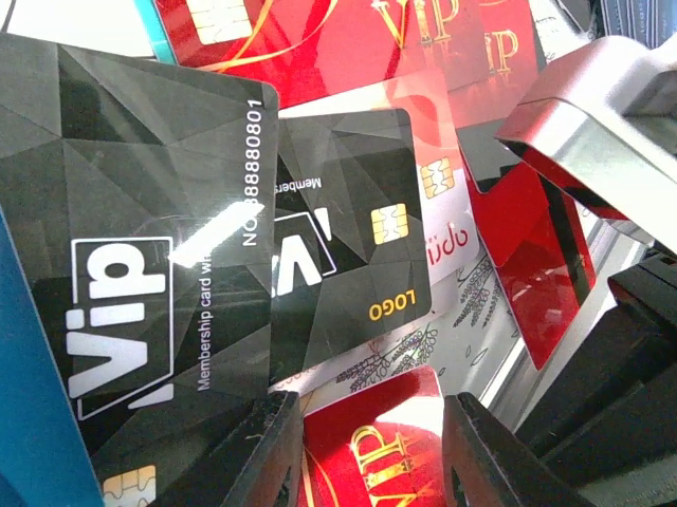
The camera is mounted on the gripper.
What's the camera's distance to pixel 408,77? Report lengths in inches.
About 4.5 in
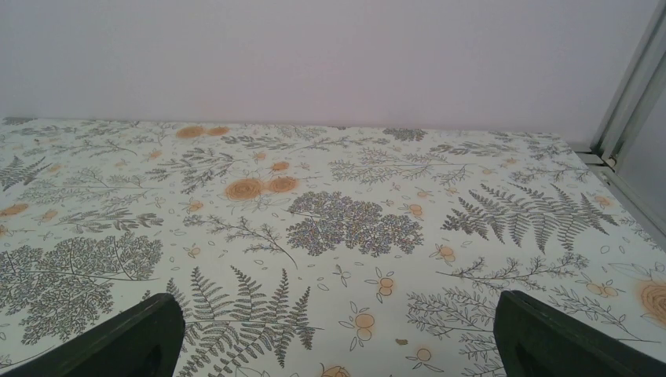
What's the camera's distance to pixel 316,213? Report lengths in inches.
About 12.8 in
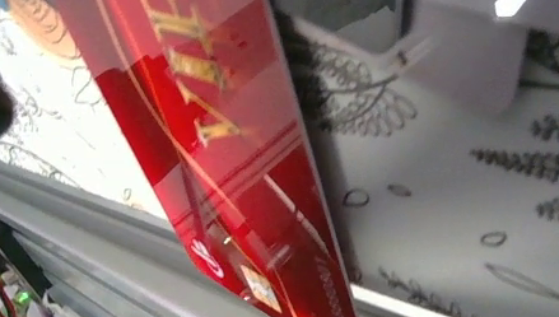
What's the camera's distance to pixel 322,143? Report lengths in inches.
About 2.7 in
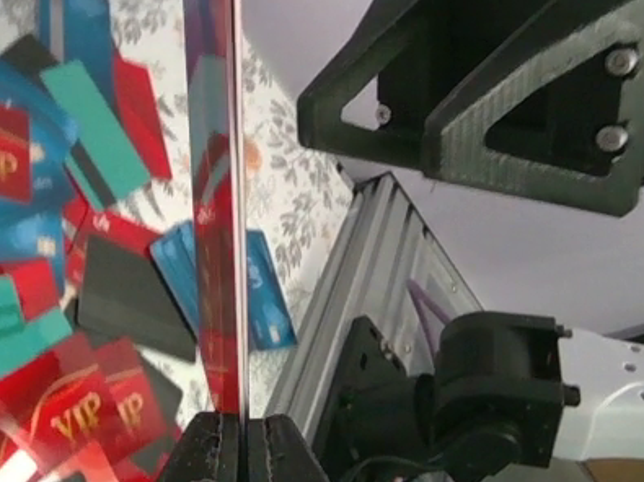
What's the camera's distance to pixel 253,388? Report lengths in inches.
About 17.5 in
